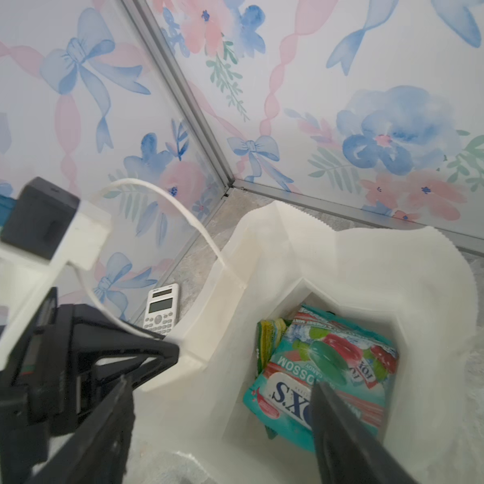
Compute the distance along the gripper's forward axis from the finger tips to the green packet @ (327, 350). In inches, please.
6.6

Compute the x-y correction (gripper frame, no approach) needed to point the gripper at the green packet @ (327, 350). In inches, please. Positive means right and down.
[5.0, 6.4]

